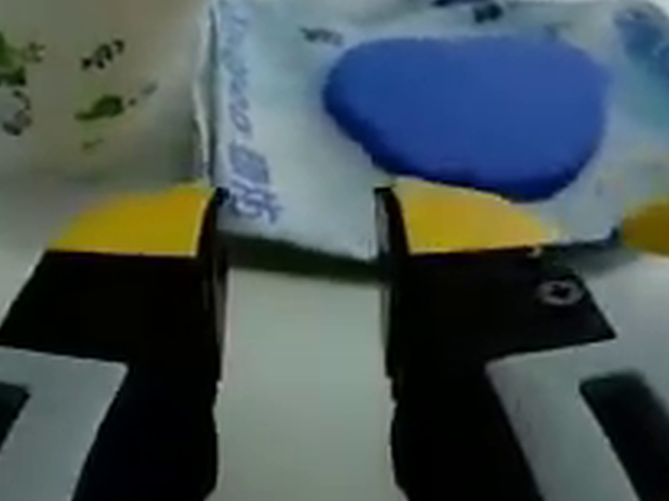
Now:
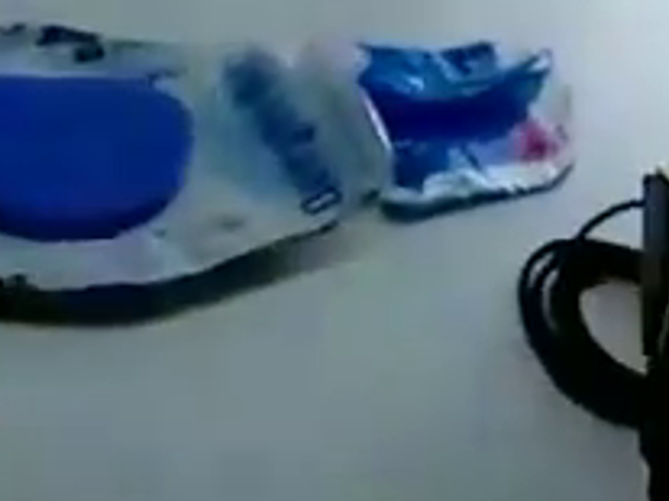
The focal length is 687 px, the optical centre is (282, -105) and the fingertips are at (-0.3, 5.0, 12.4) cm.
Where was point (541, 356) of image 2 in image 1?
out of view
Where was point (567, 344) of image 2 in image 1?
out of view
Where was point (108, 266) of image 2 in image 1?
[552, 226]
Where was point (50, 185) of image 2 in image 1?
[487, 146]
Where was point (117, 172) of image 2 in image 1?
[546, 130]
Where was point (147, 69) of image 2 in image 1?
[543, 25]
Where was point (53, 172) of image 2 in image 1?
[487, 133]
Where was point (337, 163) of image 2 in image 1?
out of view
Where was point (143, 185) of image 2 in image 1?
[571, 142]
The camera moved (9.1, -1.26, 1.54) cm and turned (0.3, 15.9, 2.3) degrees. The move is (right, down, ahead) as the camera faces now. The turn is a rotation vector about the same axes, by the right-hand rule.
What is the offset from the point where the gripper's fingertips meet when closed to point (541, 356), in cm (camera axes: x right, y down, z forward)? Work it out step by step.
In image 1: out of view, so can't triangulate
Depth ≈ 21.3 cm
Right of the camera ≈ 10.3 cm
Down from the camera ≈ 18.3 cm
Offset = (right, down, depth) - fingertips = (10.3, 18.3, 21.3) - (-0.3, 5.0, 12.4) = (10.6, 13.3, 8.9) cm
If I closed now, would that point be between the fingertips? no
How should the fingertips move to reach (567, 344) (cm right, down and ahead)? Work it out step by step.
In image 1: out of view, so can't triangulate
Depth ≈ 21.3 cm
Right of the camera ≈ 11.3 cm
Down from the camera ≈ 17.9 cm
Offset = (right, down, depth) - fingertips = (11.3, 17.9, 21.3) - (-0.3, 5.0, 12.4) = (11.6, 12.9, 8.9) cm
If I closed now, would that point be between the fingertips? no
